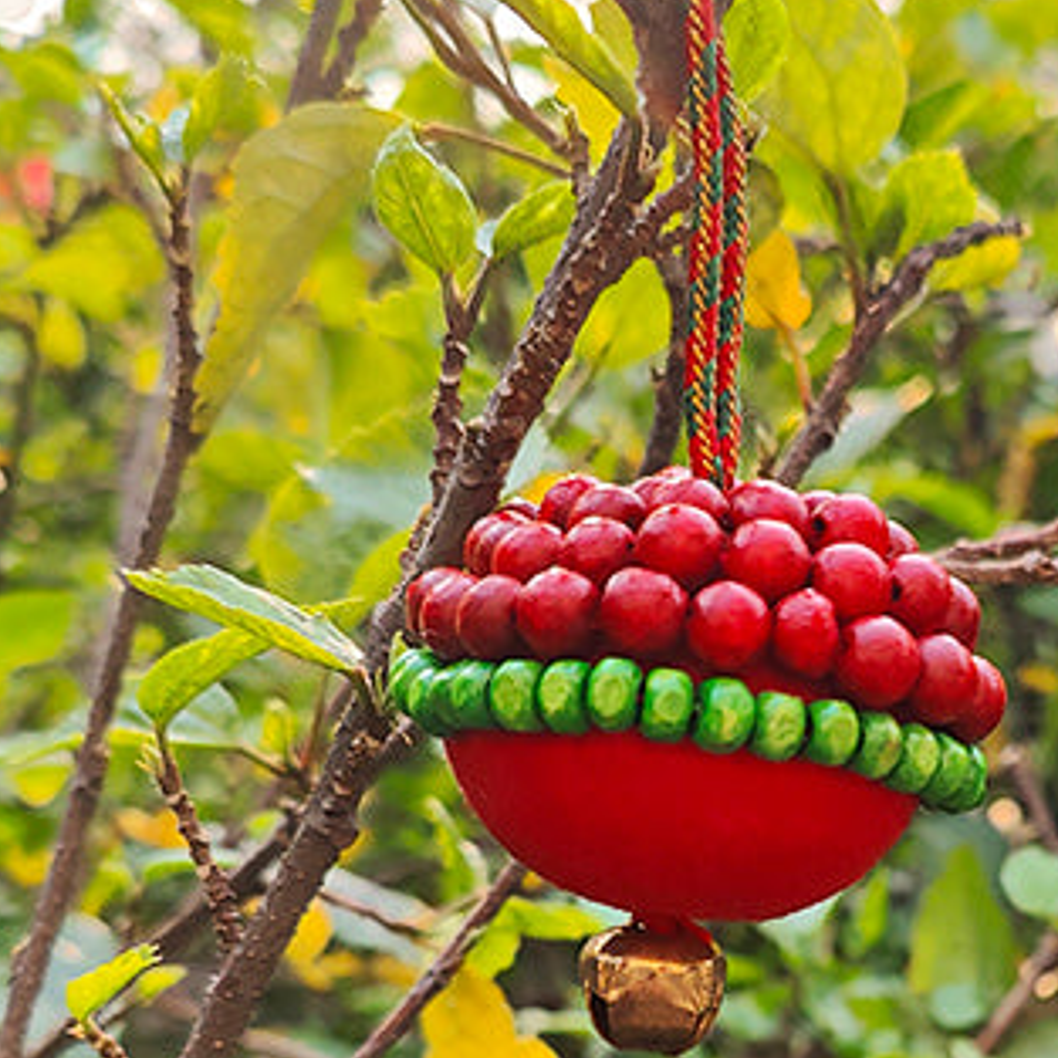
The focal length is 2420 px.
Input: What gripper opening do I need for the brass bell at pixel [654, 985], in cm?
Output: 1.7 centimetres.
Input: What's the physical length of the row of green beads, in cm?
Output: 6.6 centimetres.
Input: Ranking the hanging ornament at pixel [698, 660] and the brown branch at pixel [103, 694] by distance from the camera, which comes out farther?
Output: The brown branch.
